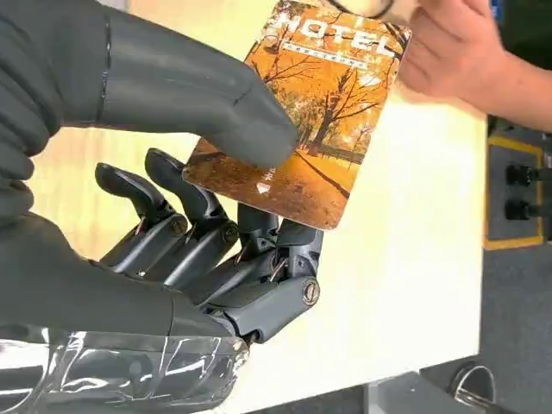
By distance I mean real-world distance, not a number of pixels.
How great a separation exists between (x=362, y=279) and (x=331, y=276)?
0.133ft

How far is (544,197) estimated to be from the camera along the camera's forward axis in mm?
2086

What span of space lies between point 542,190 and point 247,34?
2403 mm

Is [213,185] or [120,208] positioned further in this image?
[120,208]

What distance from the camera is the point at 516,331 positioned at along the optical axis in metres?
1.873

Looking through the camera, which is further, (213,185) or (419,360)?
(419,360)

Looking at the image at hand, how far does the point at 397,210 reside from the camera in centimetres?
36.8

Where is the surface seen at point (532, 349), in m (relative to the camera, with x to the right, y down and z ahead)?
(1.406, 0.783, 1.971)

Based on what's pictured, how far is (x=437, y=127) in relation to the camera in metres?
0.407

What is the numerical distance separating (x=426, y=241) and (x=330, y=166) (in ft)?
1.024

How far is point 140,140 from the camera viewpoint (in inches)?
9.09

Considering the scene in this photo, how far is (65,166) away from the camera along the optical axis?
215 mm

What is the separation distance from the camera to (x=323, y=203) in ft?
0.397

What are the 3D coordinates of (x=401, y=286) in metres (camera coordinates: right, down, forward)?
(0.128, 0.081, 0.374)

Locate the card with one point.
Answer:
(307, 121)

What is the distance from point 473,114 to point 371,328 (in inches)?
11.55

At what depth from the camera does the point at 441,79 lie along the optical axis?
1.144ft

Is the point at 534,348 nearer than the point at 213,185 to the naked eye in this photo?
No
